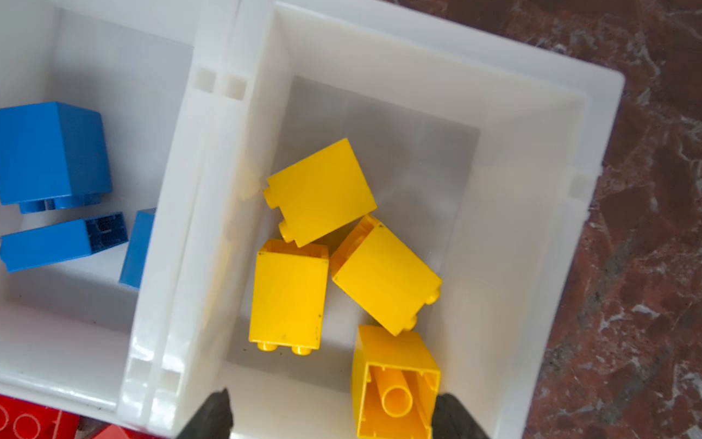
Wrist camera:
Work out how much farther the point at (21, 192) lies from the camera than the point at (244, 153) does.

The point at (21, 192) is farther by 1.3 inches.

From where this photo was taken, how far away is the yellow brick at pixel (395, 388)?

6.5 inches or so.

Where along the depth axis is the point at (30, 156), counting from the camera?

About 5.8 inches.

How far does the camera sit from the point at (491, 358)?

5.3 inches or so.

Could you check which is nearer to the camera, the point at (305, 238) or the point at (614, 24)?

The point at (305, 238).

